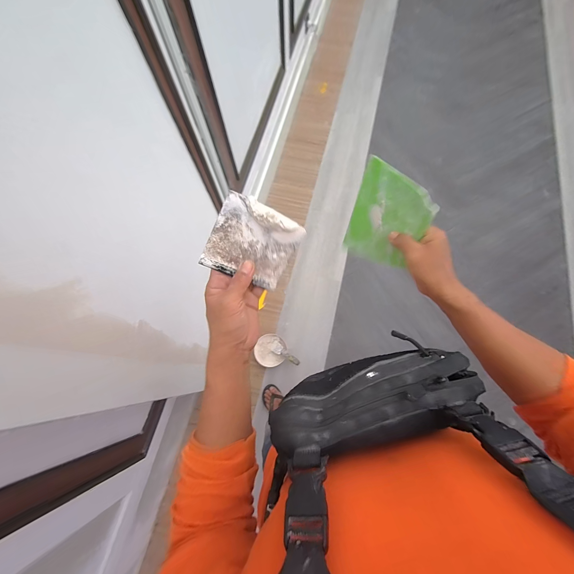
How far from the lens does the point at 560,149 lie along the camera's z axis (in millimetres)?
1825

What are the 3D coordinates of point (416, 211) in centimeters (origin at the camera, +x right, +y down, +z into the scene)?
(18.8, -11.0, 37.6)

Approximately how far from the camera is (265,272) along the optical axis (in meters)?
0.36

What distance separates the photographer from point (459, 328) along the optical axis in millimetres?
393

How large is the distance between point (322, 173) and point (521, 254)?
1314 millimetres

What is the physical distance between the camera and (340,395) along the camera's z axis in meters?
0.30

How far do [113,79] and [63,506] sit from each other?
1.08 meters

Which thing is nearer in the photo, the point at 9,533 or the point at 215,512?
the point at 215,512

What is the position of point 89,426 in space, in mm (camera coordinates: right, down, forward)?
(-642, 455, 845)

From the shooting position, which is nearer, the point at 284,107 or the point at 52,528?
the point at 52,528

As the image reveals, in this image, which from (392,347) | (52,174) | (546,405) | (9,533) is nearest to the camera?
(546,405)

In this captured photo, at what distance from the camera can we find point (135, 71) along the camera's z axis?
0.51 meters

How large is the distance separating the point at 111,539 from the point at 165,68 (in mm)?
1436

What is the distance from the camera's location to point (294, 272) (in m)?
1.57

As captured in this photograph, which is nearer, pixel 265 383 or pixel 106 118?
pixel 106 118

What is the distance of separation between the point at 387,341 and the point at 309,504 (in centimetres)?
131.0

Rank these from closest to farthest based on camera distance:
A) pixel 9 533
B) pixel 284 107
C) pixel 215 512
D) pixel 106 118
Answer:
1. pixel 215 512
2. pixel 106 118
3. pixel 9 533
4. pixel 284 107

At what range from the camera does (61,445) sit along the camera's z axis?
0.74 metres

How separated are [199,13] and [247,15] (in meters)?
0.25

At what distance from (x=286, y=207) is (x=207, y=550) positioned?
5.608ft

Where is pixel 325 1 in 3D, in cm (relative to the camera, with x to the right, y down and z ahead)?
(29.1, -217.8, 198.0)

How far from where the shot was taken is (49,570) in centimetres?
66.8

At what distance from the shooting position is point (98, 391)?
0.39 m
